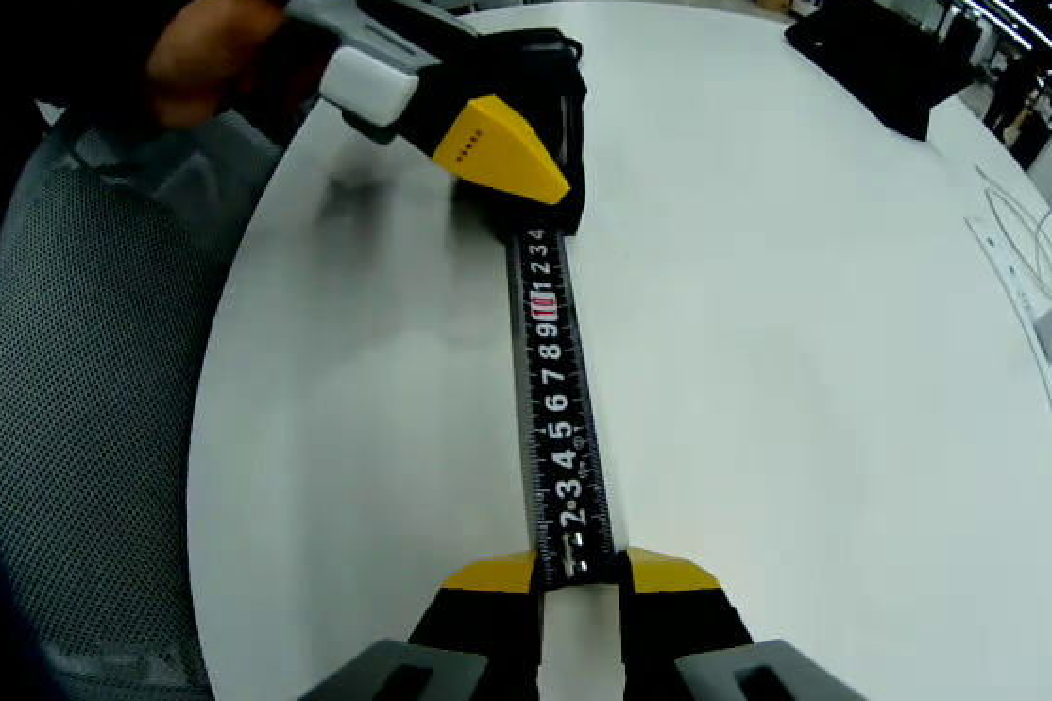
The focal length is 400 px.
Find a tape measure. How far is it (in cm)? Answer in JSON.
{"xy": [563, 475], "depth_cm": 11.9}
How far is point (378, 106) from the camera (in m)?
0.106
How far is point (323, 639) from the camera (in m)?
0.107
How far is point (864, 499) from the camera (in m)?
0.126
